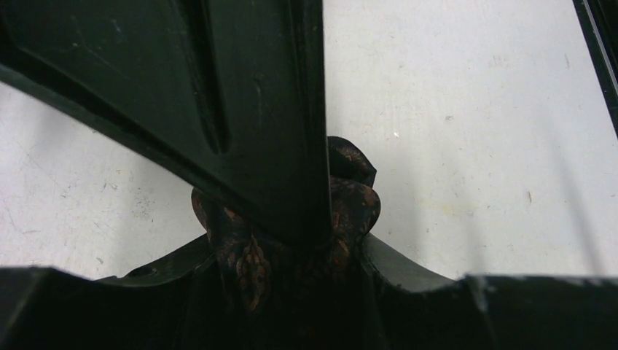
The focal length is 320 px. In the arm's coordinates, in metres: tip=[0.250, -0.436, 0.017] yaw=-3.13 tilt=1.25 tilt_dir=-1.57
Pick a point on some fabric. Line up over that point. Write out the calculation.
Fabric: at (292, 291)
Spot straight below the gripper: (296, 214)
Offset right in the image ≈ 0.001 m
Offset up in the image ≈ -0.036 m
Image right, in the arm's axes = (cos(yaw), sin(yaw)) = (cos(-3.13), sin(-3.13)) = (-1.000, -0.012)
Image up, in the arm's axes = (-sin(yaw), cos(yaw)) = (0.012, -1.000)
Move = offset right × image right + offset up × image up = 0.001 × (-1.000, -0.012) + (-0.036) × (0.012, -1.000) = (-0.001, 0.036) m
Target = tip + move = (0.250, -0.436) + (-0.001, 0.036) = (0.249, -0.400) m
Distance to move = √((-0.001)² + 0.036²) = 0.036 m
Lined up before the move (within 0.02 m)? 0.036 ≥ 0.02, so no
